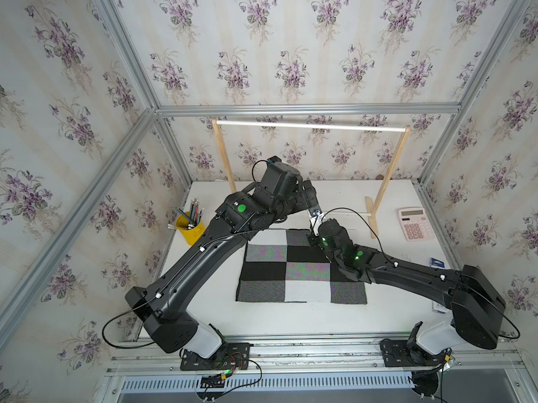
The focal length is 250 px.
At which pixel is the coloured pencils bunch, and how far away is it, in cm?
(192, 220), 95.7 cm
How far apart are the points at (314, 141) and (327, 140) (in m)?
0.061
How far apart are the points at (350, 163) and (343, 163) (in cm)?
3.3
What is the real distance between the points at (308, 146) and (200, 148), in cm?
50.0
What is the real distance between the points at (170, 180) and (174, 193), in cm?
6.6
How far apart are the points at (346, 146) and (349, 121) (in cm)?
12.5
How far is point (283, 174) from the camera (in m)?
0.463
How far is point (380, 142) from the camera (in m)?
1.118
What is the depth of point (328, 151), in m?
1.150
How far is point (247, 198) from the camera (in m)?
0.460
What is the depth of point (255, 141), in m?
1.117
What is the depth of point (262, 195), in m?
0.481
